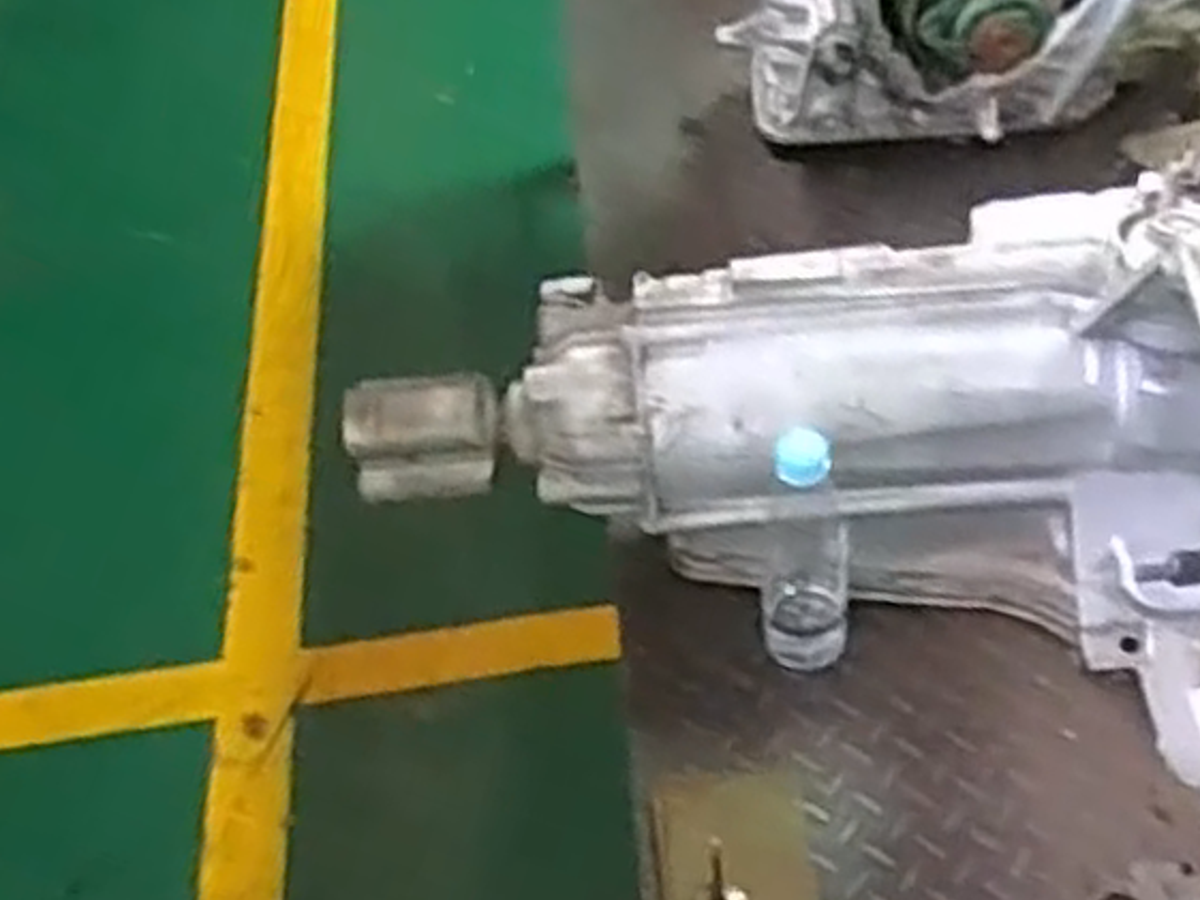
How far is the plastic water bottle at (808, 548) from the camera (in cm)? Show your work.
Opposite edges: (812, 428), (801, 673)
Actual span ≈ 17.4 cm
Apparent span = √((812 − 801)² + (673 − 428)²) = 245 px
Focal length ≈ 1470 px
Distance = focal length × actual span / apparent span = 1470 × 17.4 / 245 = 104.4 cm
